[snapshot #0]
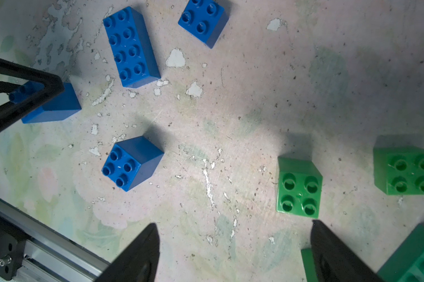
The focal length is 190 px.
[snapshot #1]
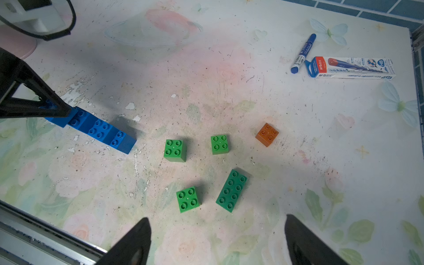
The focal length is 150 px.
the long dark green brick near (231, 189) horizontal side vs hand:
Right.
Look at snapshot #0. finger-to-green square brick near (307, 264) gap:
4.9 in.
